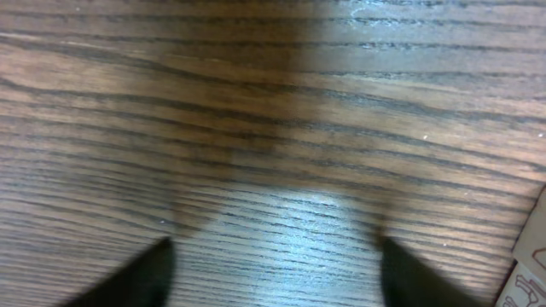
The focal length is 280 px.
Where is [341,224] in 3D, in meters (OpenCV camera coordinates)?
(0.024, 0.025, 0.097)

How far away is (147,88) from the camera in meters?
0.082

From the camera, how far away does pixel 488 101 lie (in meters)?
0.078

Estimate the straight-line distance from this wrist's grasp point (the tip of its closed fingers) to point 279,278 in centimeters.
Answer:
2.1

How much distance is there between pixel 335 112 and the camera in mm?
82

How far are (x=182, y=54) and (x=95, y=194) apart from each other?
0.061 metres

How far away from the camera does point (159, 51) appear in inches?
3.05

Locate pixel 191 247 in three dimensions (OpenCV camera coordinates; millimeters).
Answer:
(-31, 36, 105)

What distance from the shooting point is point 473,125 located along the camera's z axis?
0.267ft

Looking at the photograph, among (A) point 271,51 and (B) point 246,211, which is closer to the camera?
(A) point 271,51

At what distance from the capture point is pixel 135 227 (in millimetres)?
103

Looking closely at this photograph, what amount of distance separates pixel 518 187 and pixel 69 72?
0.144 meters

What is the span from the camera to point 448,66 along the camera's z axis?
0.247 ft

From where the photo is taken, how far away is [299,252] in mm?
103

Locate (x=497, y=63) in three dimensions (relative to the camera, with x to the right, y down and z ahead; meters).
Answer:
(0.061, -0.025, 0.074)

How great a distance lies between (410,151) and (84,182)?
10.9 centimetres

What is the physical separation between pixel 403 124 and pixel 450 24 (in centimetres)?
2.8

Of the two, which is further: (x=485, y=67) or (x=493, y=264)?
(x=493, y=264)

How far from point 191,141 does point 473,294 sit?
121 millimetres

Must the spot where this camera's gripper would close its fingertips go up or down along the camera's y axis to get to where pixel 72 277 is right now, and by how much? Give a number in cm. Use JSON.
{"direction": "down", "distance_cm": 1.8}

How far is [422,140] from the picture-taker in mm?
84

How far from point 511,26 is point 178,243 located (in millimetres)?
123

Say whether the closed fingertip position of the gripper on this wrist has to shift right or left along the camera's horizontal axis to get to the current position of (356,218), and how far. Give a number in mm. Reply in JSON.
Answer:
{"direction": "right", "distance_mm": 29}

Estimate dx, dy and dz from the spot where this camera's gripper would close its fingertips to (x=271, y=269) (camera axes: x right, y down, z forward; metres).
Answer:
(0.000, 0.011, 0.012)

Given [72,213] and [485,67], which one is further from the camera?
[72,213]
